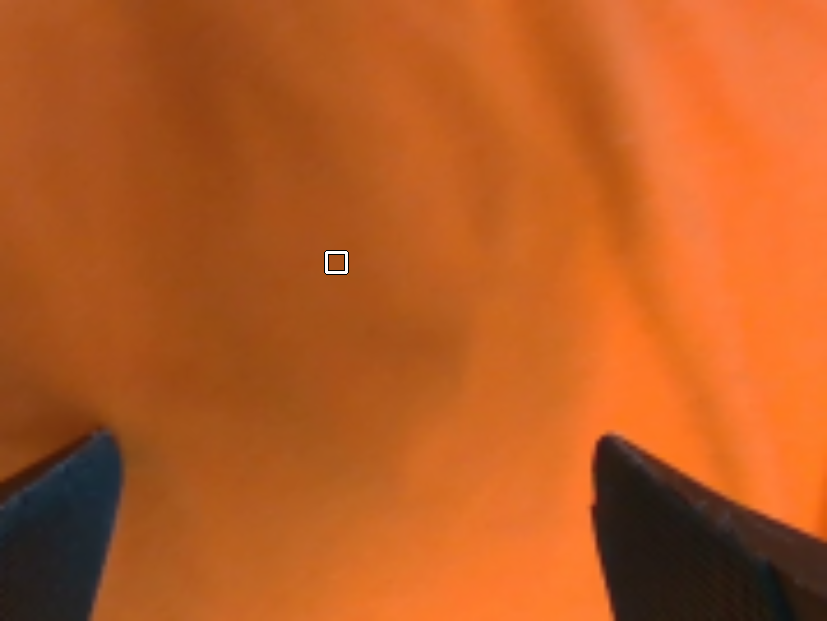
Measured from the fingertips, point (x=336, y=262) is 0.036 meters away.
